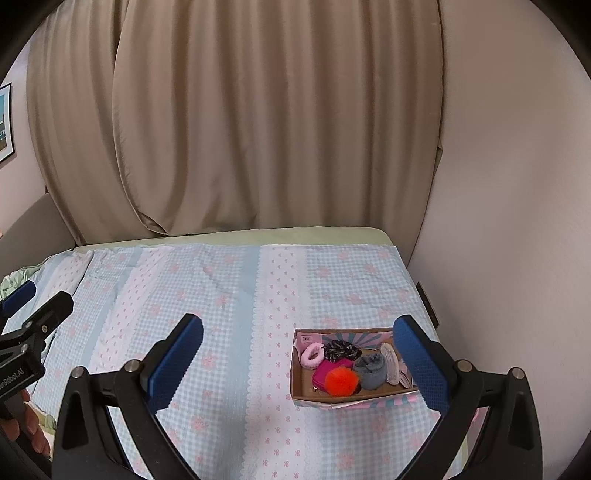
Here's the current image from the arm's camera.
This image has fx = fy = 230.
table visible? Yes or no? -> No
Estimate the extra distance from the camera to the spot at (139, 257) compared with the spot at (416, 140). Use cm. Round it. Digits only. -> 14
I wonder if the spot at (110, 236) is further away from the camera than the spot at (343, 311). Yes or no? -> Yes
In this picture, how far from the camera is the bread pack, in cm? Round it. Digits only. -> Can't see any bread pack
